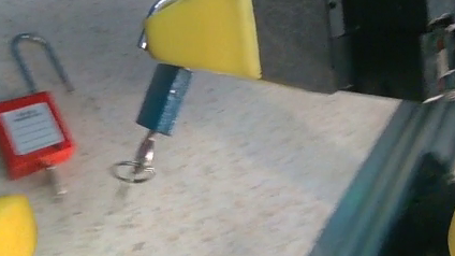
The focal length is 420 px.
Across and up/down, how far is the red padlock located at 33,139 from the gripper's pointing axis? To line the gripper up with the red padlock located at 33,139 in its own frame, it should move 12.8 centimetres left and 8.2 centimetres down.
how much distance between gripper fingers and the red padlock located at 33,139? The gap between the jaw tips and the red padlock located at 33,139 is about 20.6 centimetres.
